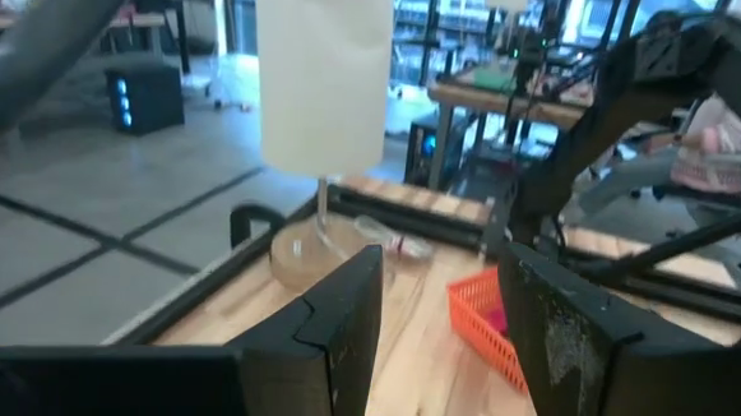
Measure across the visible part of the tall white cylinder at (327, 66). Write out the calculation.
True size ≈ 14.7 cm
Edge pixels: (260, 66), (389, 66)
Apparent size = 389 - 260 = 129 px
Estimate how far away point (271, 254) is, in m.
0.589
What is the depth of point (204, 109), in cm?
412.3
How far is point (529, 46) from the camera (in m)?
2.050
